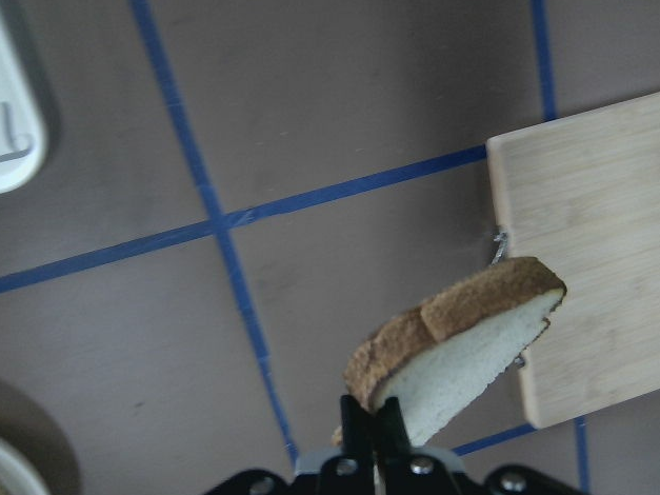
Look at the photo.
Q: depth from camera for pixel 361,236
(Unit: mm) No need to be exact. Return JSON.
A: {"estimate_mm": 335}
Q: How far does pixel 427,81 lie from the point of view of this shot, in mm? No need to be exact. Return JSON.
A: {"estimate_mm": 313}
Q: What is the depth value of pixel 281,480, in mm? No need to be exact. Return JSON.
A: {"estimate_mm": 109}
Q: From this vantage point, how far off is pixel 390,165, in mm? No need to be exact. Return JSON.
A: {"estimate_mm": 324}
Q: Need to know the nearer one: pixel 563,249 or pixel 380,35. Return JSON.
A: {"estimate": "pixel 380,35"}
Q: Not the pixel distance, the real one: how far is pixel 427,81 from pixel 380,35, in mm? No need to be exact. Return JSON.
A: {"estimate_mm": 42}
